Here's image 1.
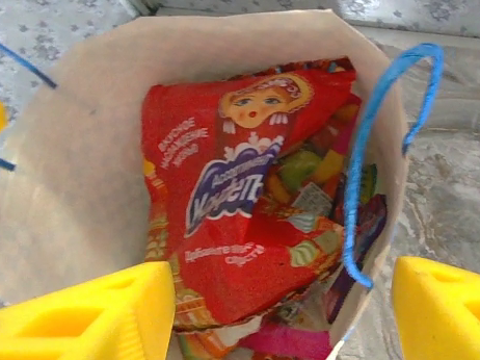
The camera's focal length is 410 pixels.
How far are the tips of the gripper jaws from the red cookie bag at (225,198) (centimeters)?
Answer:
16.8 centimetres
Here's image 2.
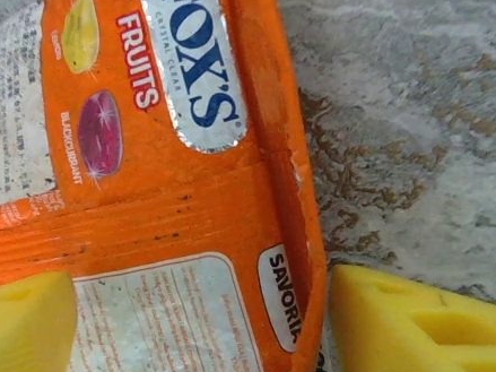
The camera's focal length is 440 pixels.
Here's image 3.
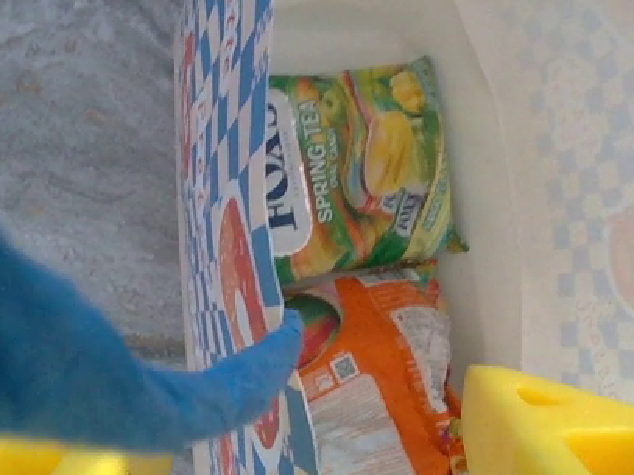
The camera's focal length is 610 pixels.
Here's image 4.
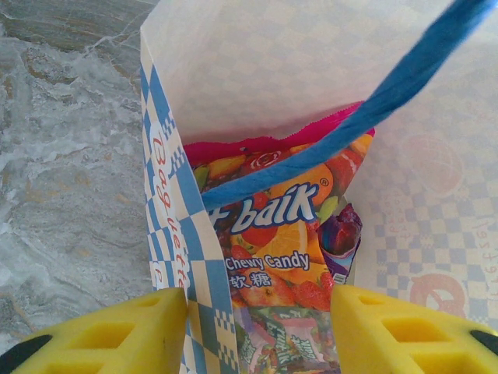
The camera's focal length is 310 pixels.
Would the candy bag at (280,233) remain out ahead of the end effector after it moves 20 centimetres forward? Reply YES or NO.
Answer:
NO
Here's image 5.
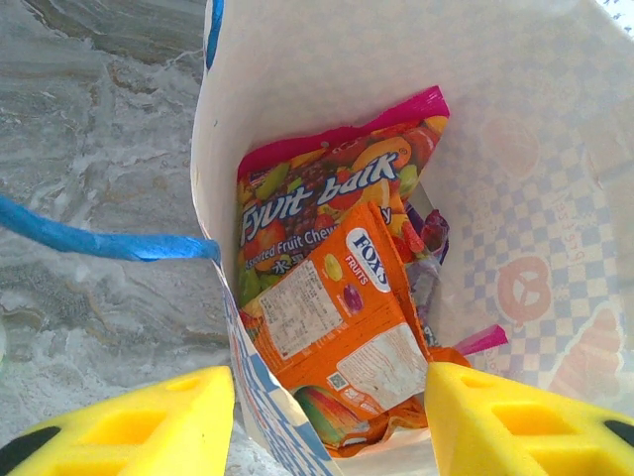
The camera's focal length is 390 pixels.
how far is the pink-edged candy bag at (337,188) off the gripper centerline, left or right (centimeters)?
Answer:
right 0.8 centimetres
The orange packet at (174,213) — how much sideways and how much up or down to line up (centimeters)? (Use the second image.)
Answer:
left 0.6 centimetres / up 2.0 centimetres
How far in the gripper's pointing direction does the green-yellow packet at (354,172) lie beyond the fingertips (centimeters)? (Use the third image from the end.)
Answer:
25.3 centimetres
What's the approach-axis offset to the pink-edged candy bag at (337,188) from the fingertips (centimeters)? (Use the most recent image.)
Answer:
20.2 centimetres
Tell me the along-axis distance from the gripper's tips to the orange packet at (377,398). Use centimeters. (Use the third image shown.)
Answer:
16.2 centimetres
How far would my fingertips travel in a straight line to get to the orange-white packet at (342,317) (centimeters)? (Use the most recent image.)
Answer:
15.7 centimetres
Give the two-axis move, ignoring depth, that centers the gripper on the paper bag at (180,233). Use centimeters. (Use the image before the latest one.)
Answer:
left 2.5 centimetres / up 1.5 centimetres
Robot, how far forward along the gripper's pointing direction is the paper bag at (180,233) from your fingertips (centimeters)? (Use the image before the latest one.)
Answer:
1.4 centimetres
